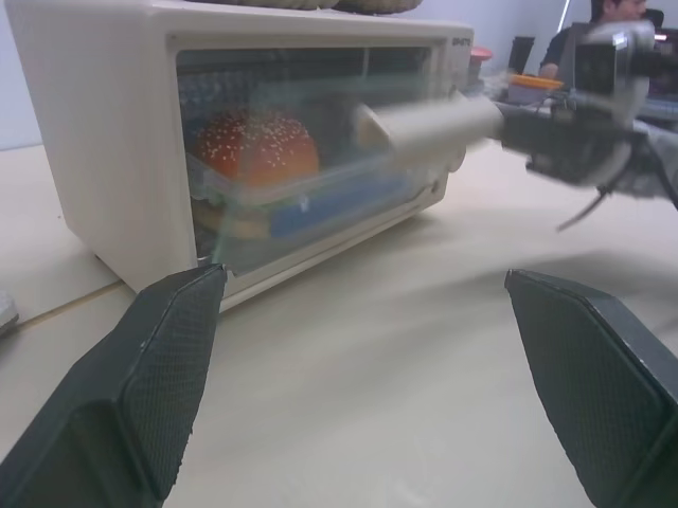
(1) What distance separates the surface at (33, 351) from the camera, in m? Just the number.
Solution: 0.240
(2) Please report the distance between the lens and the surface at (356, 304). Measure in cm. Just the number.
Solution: 30.4
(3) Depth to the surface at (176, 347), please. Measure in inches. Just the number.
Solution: 2.8
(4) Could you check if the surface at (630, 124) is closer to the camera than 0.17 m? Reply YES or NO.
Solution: NO.
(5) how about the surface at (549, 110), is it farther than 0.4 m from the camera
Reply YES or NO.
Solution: NO.
